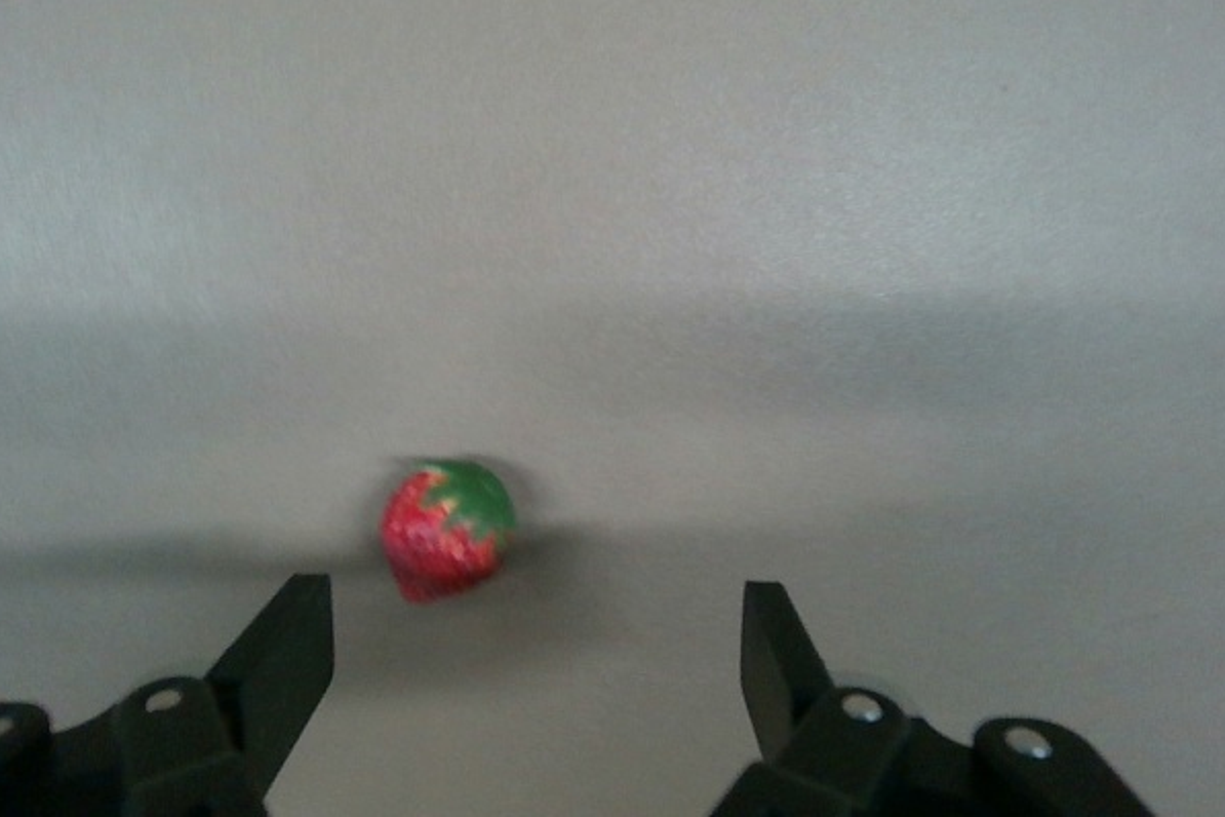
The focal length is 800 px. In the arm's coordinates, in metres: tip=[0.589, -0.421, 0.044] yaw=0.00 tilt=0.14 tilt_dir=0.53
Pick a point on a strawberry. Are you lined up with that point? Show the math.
Strawberry: at (450, 520)
Where the gripper would land: (527, 566)
Error right in the picture ≈ -0.019 m
Error up in the picture ≈ 0.017 m
Picture right, in the arm's axes = (cos(yaw), sin(yaw)) = (cos(0.00), sin(0.00)) = (1.000, 0.000)
Picture up, in the arm's axes = (-sin(yaw), cos(yaw)) = (0.000, 1.000)
Move = error right · picture right + error up · picture up = -0.019 · (1.000, 0.000) + 0.017 · (0.000, 1.000) = (-0.019, 0.017) m
Goal = tip + move = (0.589, -0.421) + (-0.019, 0.017) = (0.570, -0.404) m
Length of the move = √((-0.019)² + 0.017²) = 0.025 m
Lined up (within 0.02 m)? 0.025 ≥ 0.02, so no
